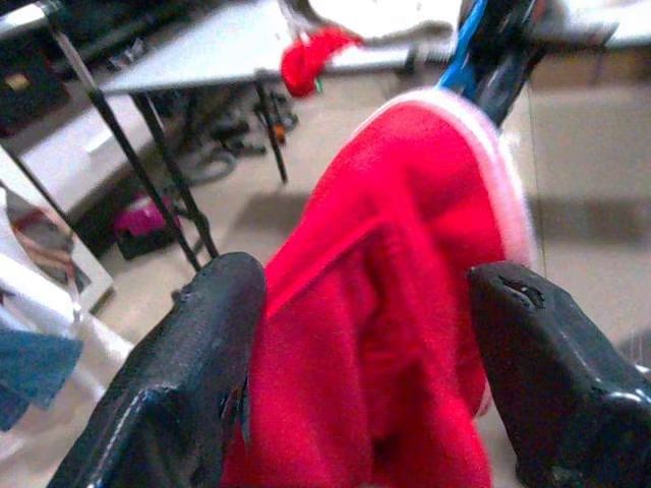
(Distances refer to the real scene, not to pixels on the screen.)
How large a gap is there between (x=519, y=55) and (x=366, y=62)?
578mm

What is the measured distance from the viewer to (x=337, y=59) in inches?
32.90

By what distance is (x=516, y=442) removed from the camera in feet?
0.25

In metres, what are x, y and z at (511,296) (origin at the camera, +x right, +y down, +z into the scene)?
(0.035, 0.010, 0.079)

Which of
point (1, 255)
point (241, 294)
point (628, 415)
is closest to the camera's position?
point (628, 415)

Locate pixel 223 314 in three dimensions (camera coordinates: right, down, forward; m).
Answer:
(-0.018, 0.012, 0.072)

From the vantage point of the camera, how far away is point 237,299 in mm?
79

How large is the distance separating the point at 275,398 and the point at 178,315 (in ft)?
0.15

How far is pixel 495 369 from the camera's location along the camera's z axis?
84 mm

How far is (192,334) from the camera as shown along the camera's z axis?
0.06 m

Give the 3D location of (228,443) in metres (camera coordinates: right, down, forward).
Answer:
(-0.018, 0.035, 0.072)

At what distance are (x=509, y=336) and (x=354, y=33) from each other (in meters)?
0.88

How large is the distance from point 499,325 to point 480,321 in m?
0.01

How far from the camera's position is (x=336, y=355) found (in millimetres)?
113

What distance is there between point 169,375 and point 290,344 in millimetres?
54

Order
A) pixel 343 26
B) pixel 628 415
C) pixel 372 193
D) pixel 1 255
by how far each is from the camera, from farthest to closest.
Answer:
1. pixel 343 26
2. pixel 1 255
3. pixel 372 193
4. pixel 628 415

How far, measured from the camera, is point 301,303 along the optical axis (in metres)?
0.11

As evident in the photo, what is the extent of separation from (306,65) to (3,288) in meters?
0.65

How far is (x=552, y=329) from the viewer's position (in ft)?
0.22

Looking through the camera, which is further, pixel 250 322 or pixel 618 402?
pixel 250 322

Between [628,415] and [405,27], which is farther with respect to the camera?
[405,27]

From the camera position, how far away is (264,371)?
10.3cm
